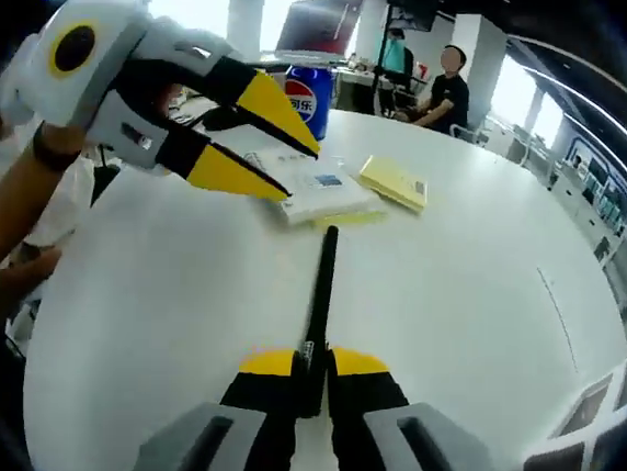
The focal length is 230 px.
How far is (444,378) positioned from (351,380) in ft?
0.300

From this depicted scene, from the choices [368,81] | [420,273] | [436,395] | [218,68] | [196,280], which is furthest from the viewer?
[368,81]

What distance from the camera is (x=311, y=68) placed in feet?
0.781

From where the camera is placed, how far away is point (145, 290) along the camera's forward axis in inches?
5.17

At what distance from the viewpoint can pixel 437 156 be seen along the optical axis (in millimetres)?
373

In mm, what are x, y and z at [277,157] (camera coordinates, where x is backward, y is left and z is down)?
(-228, 37, -81)

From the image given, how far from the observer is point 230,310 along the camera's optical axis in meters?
0.134

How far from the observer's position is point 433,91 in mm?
1513

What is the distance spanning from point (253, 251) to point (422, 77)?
1.753 meters

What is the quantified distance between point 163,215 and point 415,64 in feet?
5.811

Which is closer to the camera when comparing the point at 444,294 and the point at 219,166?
the point at 219,166

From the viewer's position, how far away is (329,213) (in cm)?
18.4

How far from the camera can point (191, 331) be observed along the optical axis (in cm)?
12.0

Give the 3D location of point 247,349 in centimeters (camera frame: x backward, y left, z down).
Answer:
(-11.8, 3.8, 6.5)

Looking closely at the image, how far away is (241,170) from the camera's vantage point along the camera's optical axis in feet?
0.321

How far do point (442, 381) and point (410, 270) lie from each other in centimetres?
9.1

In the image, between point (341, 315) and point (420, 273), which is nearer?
point (341, 315)

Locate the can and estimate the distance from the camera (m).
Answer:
[307,100], 0.256 m
